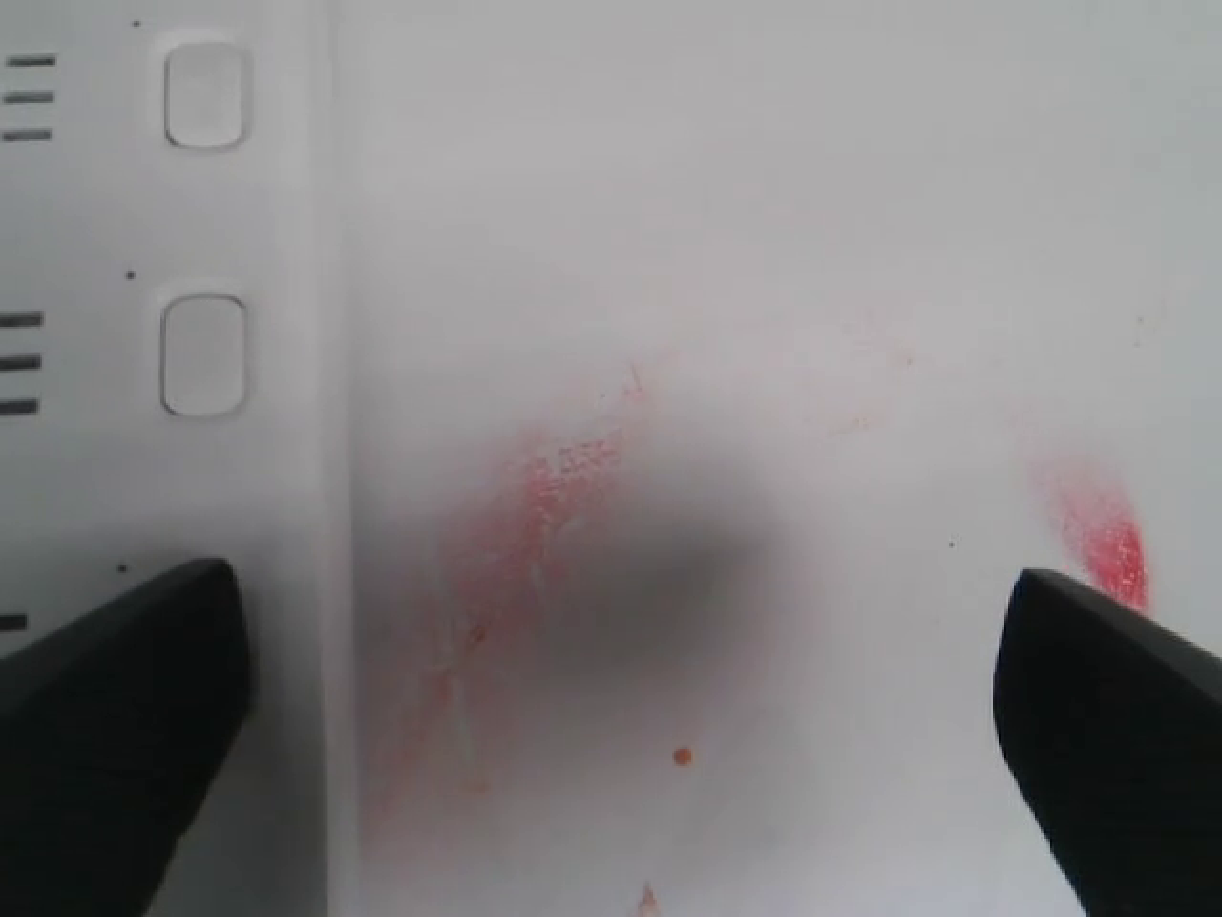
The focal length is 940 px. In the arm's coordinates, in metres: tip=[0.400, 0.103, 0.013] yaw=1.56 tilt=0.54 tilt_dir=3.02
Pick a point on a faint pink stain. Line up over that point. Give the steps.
Faint pink stain: at (1089, 505)
Where the gripper would land: (598, 662)
Gap right in the image ≈ 0.089 m
Gap up in the image ≈ 0.029 m
Image right, in the arm's axes = (cos(yaw), sin(yaw)) = (cos(1.56), sin(1.56)) = (0.011, 1.000)
Image up, in the arm's axes = (-sin(yaw), cos(yaw)) = (-1.000, 0.011)
Move = gap right * image right + gap up * image up = 0.089 * (0.011, 1.000) + 0.029 * (-1.000, 0.011) = (-0.028, 0.089) m
New position = tip + move = (0.400, 0.103) + (-0.028, 0.089) = (0.372, 0.192) m
Length of the move = sqrt((-0.028)^2 + 0.089^2) = 0.093 m
Already lined up (within 0.02 m)? 0.093 >= 0.02, so no
